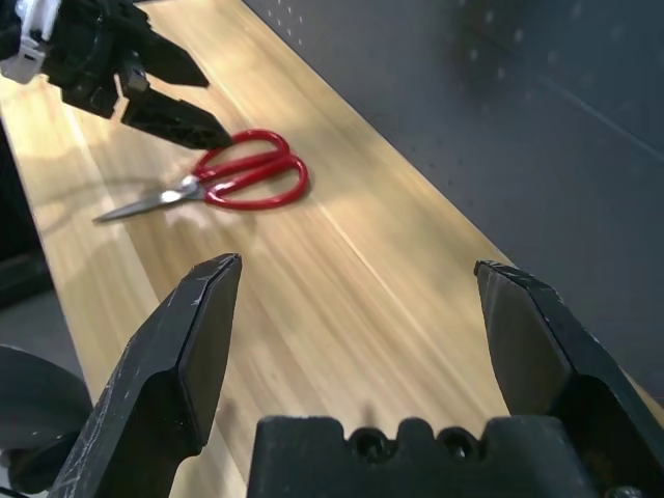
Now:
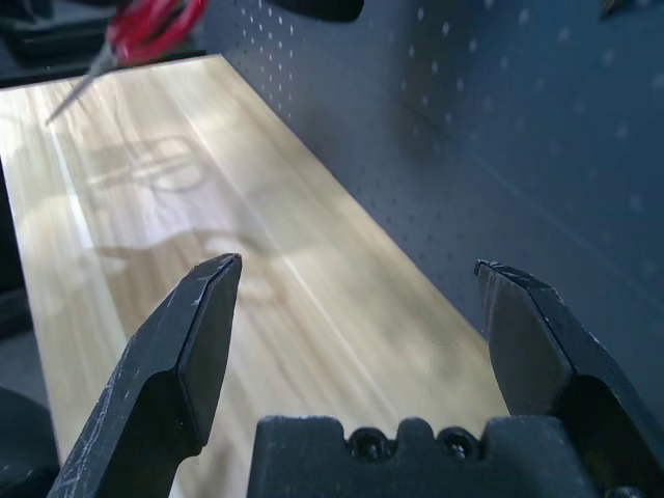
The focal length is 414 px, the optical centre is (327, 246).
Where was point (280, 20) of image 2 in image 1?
out of view
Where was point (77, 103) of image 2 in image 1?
hidden
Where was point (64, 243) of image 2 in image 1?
[79, 195]
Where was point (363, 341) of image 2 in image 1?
[412, 294]
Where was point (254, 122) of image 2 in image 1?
[273, 62]
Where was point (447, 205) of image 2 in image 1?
[507, 142]
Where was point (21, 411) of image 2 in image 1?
[46, 374]
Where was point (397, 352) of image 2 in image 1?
[450, 304]
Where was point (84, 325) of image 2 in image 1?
[110, 282]
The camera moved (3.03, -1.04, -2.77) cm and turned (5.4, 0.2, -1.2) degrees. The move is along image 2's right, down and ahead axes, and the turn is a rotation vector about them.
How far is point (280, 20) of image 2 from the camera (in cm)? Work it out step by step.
Same point in image 1: out of view, so can't triangulate
Depth ≈ 41.8 cm
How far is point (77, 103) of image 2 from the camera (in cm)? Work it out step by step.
Same point in image 1: hidden, so can't triangulate
Depth ≈ 48.3 cm
